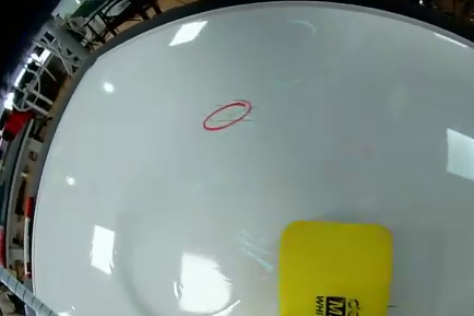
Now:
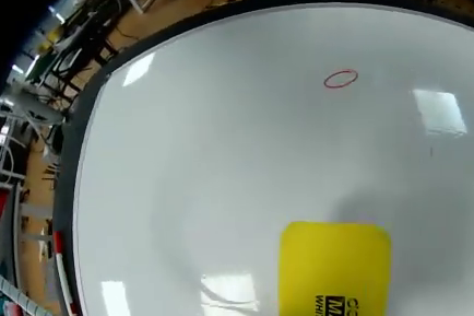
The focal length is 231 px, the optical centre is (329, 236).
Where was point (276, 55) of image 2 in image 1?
[184, 76]
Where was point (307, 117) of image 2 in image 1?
[165, 174]
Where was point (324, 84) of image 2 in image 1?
[201, 126]
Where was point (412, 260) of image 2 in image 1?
out of view
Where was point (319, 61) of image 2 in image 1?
[215, 88]
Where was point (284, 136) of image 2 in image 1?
[141, 193]
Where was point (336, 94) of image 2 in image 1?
[206, 143]
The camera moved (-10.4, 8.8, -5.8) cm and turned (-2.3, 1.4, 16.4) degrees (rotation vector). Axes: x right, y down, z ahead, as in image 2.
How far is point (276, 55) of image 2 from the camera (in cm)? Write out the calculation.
Match in image 1: (184, 76)
Lens distortion: too large to triangulate
Depth by eye: about 17.9 cm
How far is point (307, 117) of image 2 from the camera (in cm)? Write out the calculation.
Match in image 1: (165, 174)
Lens distortion: too large to triangulate
Depth by eye: about 17.8 cm
